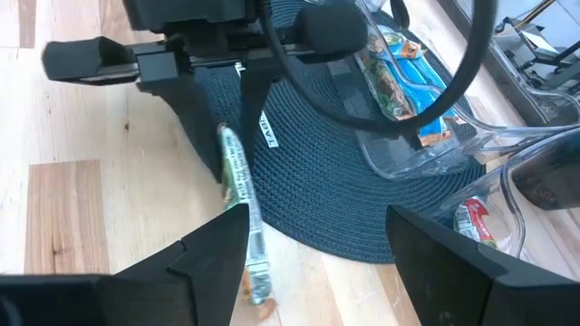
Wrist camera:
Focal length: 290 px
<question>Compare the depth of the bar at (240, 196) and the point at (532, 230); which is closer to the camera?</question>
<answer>the bar at (240, 196)</answer>
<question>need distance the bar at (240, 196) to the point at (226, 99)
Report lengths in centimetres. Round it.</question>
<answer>12 centimeters</answer>
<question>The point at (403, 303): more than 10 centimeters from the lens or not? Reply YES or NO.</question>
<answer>YES</answer>
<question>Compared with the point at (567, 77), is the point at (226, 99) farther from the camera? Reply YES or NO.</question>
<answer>NO</answer>
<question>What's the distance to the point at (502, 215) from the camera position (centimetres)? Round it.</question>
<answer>31 centimeters</answer>
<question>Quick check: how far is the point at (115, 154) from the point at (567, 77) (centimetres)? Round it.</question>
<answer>350 centimeters</answer>
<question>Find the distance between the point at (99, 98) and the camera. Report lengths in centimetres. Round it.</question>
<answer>22 centimeters</answer>
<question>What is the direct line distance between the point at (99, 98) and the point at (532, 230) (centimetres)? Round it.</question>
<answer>45 centimeters</answer>
